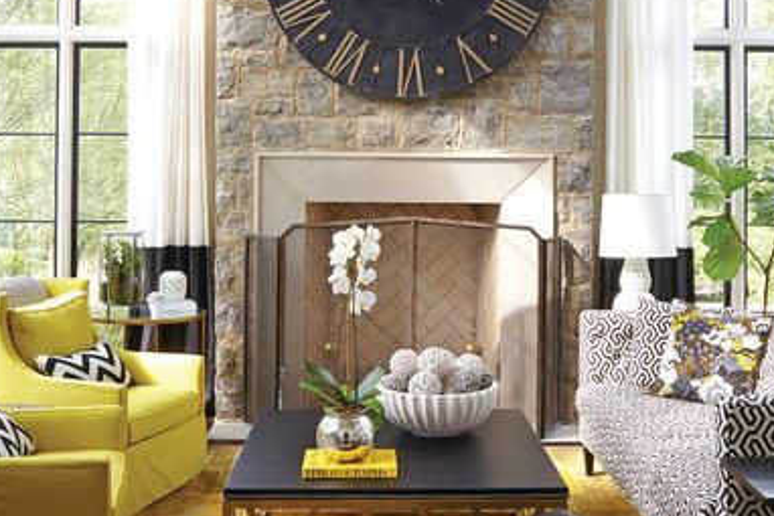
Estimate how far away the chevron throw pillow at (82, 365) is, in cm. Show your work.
Opposite edges: (36, 359), (127, 369)
Physical size ≈ 35.7 cm
Size in pixels = sqrt((127 - 36)^2 + (369 - 359)^2) = 92 px
Focal length ≈ 1200 px
Distance = focal length * physical size / size in pixels = 1200 * 35.7 / 92 = 465.7 cm
